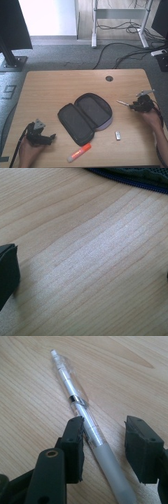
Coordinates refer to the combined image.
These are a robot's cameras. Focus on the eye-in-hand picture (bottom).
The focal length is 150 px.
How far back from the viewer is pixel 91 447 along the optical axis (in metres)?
0.095

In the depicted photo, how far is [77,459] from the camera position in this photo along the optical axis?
0.069 meters

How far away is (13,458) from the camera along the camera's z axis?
0.111 meters

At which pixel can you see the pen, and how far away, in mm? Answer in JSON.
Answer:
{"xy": [83, 411], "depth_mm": 101}

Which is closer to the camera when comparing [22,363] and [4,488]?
[4,488]

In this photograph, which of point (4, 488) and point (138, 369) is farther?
point (138, 369)

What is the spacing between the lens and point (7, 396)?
0.130 metres

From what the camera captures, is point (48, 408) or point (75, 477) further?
point (48, 408)

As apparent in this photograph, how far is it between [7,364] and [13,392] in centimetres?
3.3

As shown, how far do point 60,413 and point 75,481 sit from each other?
6.2cm

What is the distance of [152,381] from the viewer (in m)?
0.127

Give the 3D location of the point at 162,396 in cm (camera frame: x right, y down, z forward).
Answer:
(6.5, -1.9, 12.1)

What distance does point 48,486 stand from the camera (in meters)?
0.051

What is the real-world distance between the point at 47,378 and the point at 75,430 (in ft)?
0.249

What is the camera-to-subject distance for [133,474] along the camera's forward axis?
10.1 centimetres

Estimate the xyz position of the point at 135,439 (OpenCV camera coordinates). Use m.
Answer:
(0.027, 0.010, 0.077)

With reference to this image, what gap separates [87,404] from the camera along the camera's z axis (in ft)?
0.402

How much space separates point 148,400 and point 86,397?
50 mm
